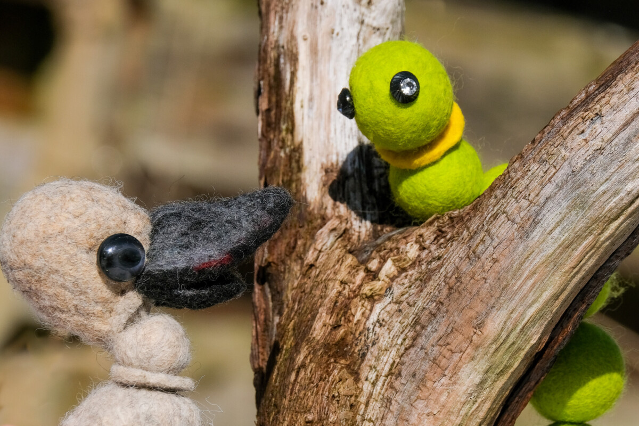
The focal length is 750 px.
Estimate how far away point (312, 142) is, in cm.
22.5
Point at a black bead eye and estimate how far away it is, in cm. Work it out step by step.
Location: (121, 257)
Edges: (105, 238), (137, 276)
Span in the image = sqrt((137 - 105)**2 + (276 - 238)**2) = 50 px
Real span ~ 1.0 cm
Distance from the camera = focal length * real span / span in the image = 750 * 1.0 / 50 = 15.0 cm
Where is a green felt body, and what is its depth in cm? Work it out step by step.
Location: (442, 182)
Edges: (395, 198), (506, 165)
Span in the image = sqrt((506 - 395)**2 + (198 - 165)**2) = 116 px
Real span ~ 3.0 cm
Distance from the camera = focal length * real span / span in the image = 750 * 3.0 / 116 = 19.4 cm
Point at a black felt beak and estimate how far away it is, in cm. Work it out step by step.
Location: (207, 246)
Edges: (140, 292), (286, 191)
Span in the image = sqrt((286 - 140)**2 + (292 - 191)**2) = 178 px
Real span ~ 4.0 cm
Distance from the camera = focal length * real span / span in the image = 750 * 4.0 / 178 = 16.9 cm
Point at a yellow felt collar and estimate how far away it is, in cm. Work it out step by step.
Location: (430, 147)
Edges: (391, 165), (464, 123)
Span in the image = sqrt((464 - 391)**2 + (165 - 123)**2) = 84 px
Real span ~ 2.1 cm
Distance from the camera = focal length * real span / span in the image = 750 * 2.1 / 84 = 18.8 cm
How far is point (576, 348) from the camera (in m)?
0.20
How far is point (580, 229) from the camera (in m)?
0.17
